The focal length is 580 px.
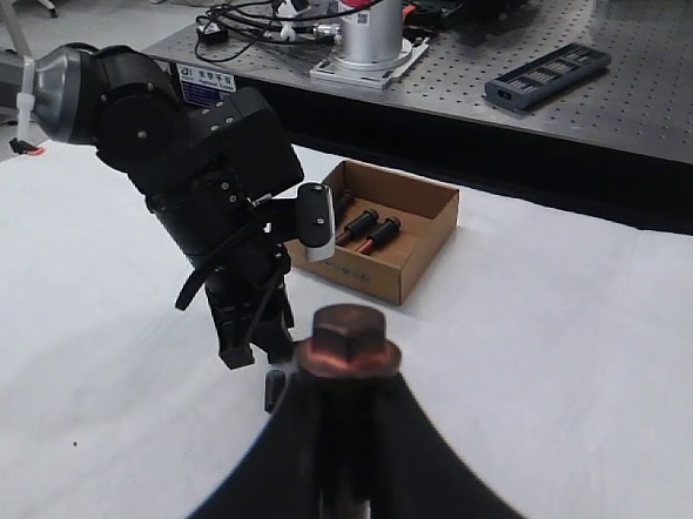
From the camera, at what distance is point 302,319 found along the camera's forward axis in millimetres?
572

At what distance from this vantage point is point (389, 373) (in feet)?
0.327

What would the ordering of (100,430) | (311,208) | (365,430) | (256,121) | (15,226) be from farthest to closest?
(15,226)
(100,430)
(311,208)
(256,121)
(365,430)

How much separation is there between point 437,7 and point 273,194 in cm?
72.3

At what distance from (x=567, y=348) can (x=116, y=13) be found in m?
3.450

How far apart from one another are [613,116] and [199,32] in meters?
0.675

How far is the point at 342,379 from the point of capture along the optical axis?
9.8 cm

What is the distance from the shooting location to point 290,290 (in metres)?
0.603

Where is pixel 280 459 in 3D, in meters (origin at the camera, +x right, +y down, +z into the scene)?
(-0.009, 0.027, 0.078)

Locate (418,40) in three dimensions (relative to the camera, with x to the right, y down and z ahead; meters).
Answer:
(0.117, -0.356, 0.917)

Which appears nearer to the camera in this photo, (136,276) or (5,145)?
(136,276)

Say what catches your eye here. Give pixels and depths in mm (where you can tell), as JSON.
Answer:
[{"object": "box", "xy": [412, 271], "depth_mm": 580}, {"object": "held bolt", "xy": [347, 339]}]

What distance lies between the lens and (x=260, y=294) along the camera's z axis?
41.6cm

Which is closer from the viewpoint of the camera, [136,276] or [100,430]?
[100,430]

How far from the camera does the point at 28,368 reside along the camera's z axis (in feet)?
1.798

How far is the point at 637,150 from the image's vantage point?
0.663m

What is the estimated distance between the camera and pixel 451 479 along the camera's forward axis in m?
0.074

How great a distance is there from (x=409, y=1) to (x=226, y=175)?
0.760 m
